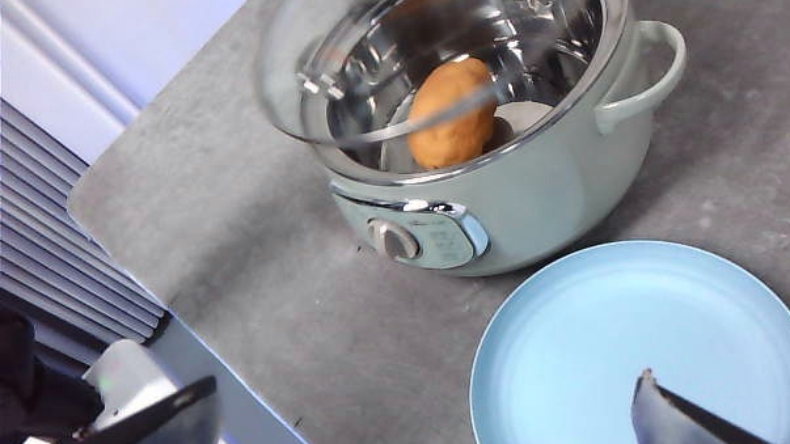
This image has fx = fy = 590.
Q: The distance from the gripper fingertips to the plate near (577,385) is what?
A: I'd put it at 27.8cm.
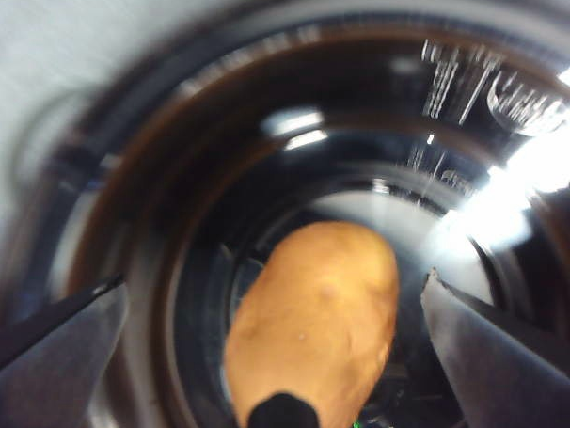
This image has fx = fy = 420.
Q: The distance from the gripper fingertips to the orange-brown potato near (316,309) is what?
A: I'd put it at 2.2cm.
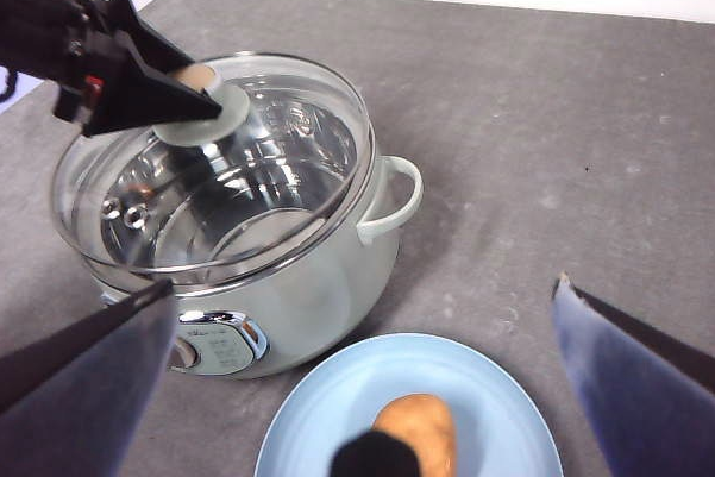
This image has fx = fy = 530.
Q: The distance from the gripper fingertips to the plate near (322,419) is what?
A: I'd put it at 30.2cm.
